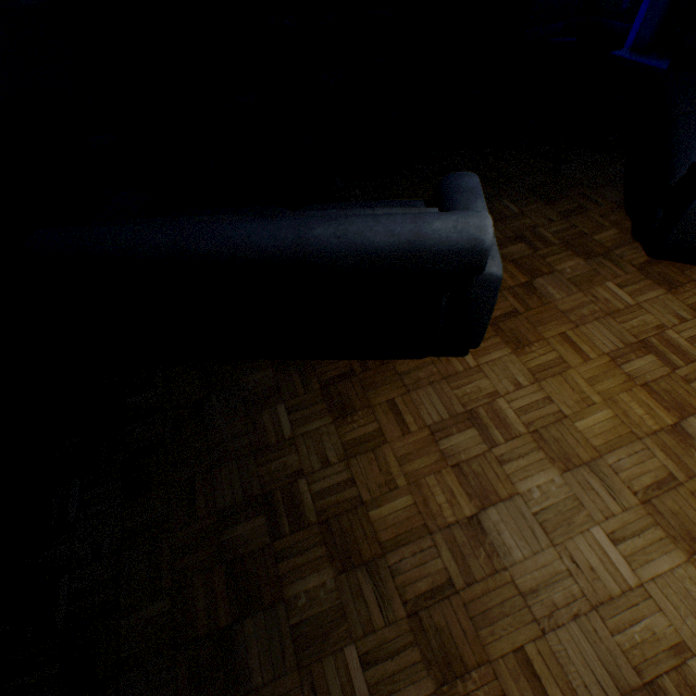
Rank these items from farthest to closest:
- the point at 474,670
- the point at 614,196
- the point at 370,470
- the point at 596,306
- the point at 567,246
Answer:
the point at 614,196 → the point at 567,246 → the point at 596,306 → the point at 370,470 → the point at 474,670

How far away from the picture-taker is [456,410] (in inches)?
81.7

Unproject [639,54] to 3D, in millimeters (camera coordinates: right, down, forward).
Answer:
(4071, -4086, 4852)

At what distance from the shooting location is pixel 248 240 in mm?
1630

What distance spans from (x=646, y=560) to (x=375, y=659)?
1277mm

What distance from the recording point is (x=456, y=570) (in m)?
1.61

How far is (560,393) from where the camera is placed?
6.81 ft

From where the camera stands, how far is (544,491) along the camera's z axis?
177cm

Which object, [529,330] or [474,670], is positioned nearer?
[474,670]

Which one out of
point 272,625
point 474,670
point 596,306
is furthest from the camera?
point 596,306

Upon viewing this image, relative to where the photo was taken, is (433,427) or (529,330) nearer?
(433,427)

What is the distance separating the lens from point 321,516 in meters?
1.80

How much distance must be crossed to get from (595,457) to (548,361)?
2.02 ft

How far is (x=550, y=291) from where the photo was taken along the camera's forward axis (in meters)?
2.55

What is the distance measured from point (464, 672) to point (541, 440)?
1.12 meters

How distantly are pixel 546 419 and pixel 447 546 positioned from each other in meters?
0.91

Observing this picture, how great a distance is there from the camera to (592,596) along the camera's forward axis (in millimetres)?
1506

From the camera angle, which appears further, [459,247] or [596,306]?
[596,306]

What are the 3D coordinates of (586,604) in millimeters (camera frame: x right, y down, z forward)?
(1024, 1099, 1493)

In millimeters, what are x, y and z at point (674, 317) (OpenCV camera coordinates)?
(2177, -206, 2318)

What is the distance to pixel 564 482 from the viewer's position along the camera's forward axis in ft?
5.86

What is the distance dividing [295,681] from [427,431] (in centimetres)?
127

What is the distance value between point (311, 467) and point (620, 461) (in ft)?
5.37
